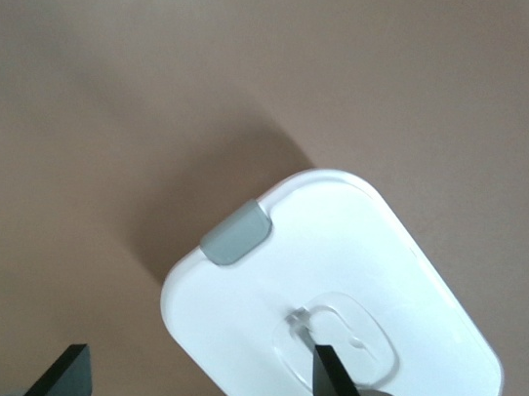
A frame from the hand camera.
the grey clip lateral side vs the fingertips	right
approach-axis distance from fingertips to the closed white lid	18.9 centimeters
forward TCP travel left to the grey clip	17.7 centimeters
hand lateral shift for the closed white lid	11.6 centimeters right
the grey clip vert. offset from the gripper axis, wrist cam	4.1 centimeters up
